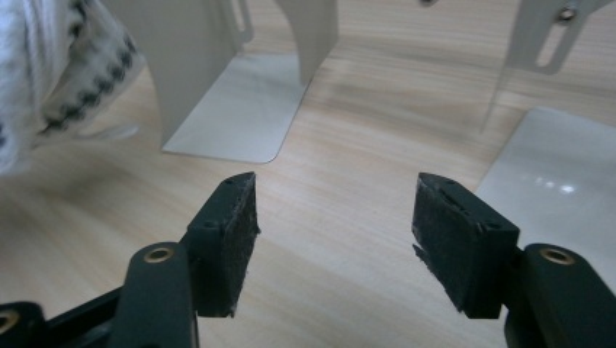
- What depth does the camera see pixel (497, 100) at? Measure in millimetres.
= 220
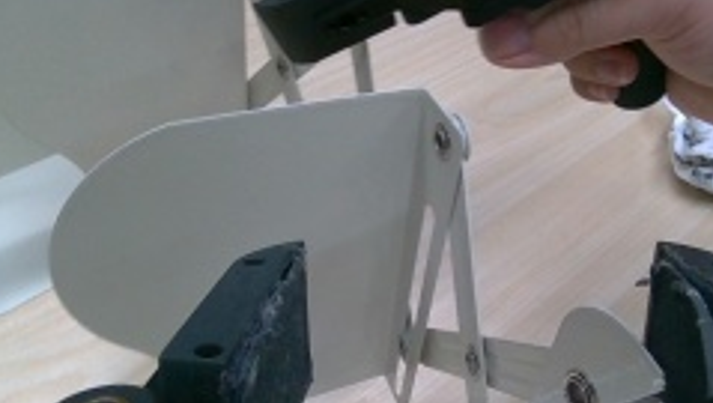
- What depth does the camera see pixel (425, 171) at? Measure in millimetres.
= 194
